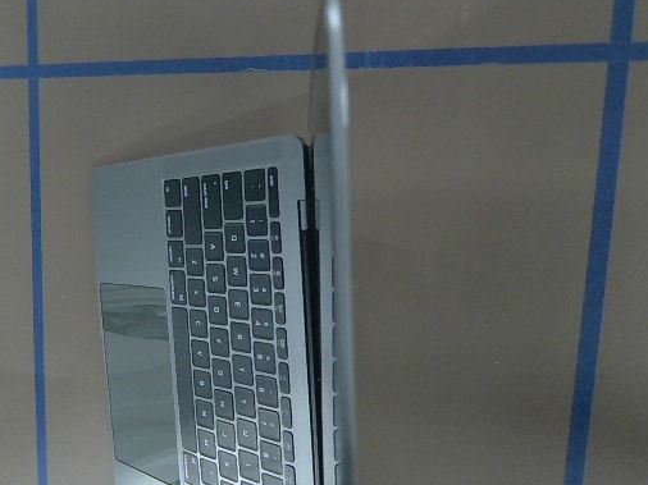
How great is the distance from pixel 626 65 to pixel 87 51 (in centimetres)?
35.0

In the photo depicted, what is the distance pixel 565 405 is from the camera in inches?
13.58

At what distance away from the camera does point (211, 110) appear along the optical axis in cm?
40.0

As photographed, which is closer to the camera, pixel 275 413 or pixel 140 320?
pixel 275 413

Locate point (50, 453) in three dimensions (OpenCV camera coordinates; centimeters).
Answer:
(-22.3, 17.3, 47.3)

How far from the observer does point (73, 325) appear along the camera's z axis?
1.489ft

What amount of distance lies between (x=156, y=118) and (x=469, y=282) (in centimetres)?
23.8

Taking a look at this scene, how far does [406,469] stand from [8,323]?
1.100 feet

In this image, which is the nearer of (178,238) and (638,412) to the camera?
(638,412)

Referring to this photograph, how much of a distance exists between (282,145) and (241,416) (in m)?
0.177

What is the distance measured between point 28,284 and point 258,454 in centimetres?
23.5

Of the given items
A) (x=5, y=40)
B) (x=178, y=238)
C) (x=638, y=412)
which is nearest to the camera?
(x=638, y=412)

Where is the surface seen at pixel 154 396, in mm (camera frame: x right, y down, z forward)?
(-124, 112, 427)

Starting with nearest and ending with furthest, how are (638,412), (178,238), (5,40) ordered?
(638,412) < (178,238) < (5,40)

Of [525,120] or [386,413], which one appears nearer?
[525,120]

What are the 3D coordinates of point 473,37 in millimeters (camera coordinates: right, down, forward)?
(84, -116, 343)

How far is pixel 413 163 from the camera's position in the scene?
36.0 cm

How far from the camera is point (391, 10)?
356mm

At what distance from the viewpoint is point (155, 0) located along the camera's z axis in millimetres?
406

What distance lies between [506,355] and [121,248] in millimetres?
273

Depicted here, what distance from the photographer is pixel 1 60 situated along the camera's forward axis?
0.453 m

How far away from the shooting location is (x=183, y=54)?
403mm

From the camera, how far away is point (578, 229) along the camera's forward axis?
335mm
